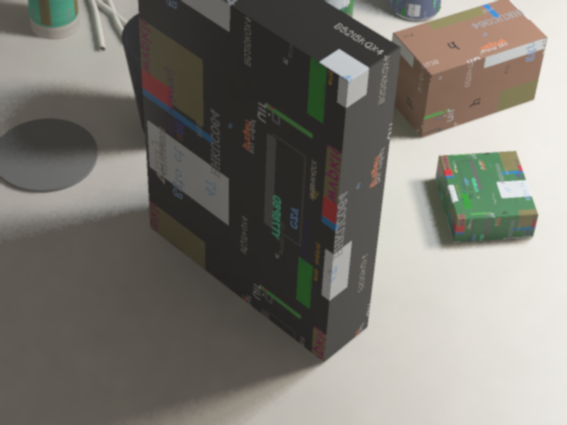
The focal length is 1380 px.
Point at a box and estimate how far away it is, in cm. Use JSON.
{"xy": [485, 197], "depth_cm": 119.2}
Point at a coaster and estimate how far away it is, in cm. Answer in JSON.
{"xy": [46, 155], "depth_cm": 124.6}
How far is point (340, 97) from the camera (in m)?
0.901
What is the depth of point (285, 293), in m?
1.084
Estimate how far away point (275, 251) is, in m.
1.062
